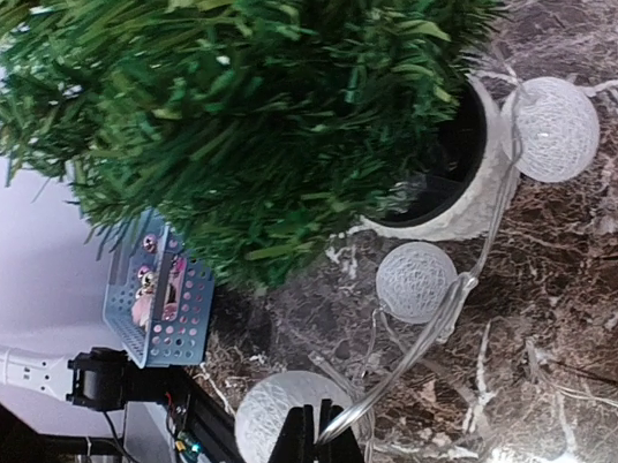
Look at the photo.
Taking depth into account, the point at (610, 320) and the point at (113, 13) are 0.241 m apart.
The point at (526, 335) and the point at (334, 315) are 0.159 m apart.
From the camera, the point at (65, 331) is more distant than the point at (526, 335) by 0.435 m.
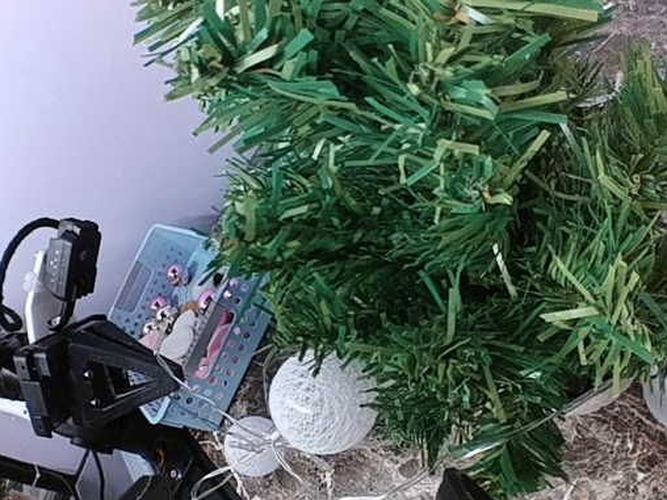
Taking depth into account, the point at (22, 46) and the point at (407, 166) are 0.675 m apart.
The point at (391, 152) and the point at (586, 452) are 0.244 m apart.
From the camera, the point at (22, 46) is more distant than the point at (263, 11) by 0.419 m.
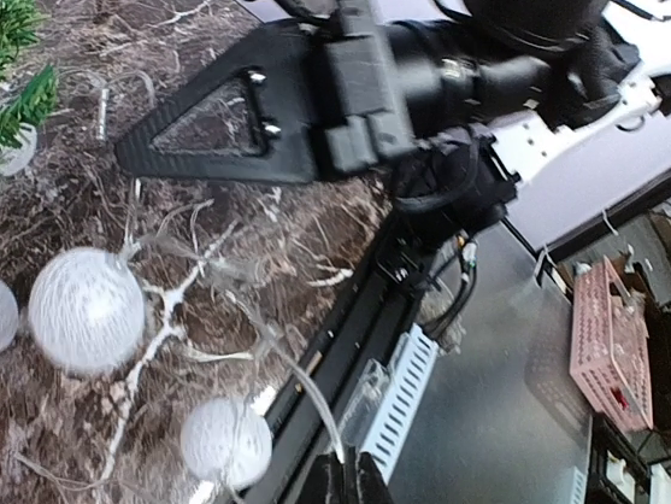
Taking depth into account, the point at (480, 91) and the point at (331, 396) are 0.267 m apart.
The point at (22, 386) and the point at (113, 431) are 0.069 m apart.
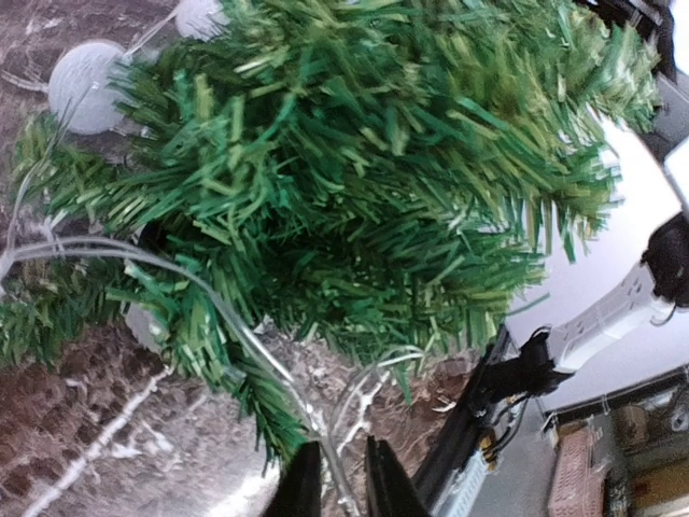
Taking depth into account, the point at (582, 351) and the point at (248, 205) are 0.494 m apart.
The point at (387, 46) and the point at (94, 37) are 0.400 m apart.
